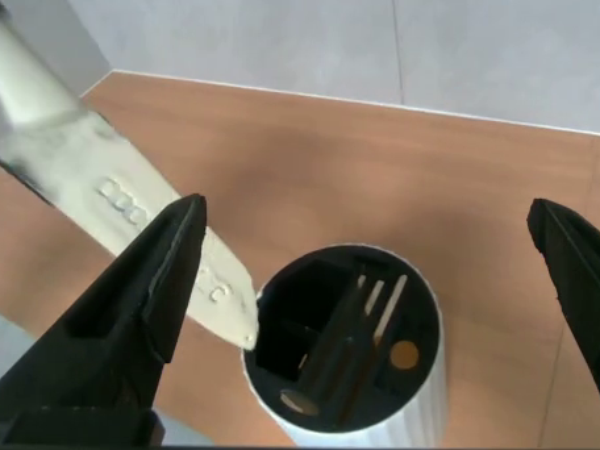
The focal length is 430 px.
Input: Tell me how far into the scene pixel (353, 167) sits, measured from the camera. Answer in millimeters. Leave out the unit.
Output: 717
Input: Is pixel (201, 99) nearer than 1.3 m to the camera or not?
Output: yes
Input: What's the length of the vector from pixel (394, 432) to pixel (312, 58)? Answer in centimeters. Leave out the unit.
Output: 69.3
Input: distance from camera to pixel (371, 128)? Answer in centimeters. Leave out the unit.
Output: 76.9
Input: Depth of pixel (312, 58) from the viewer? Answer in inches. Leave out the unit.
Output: 31.6
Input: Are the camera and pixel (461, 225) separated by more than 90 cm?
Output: no
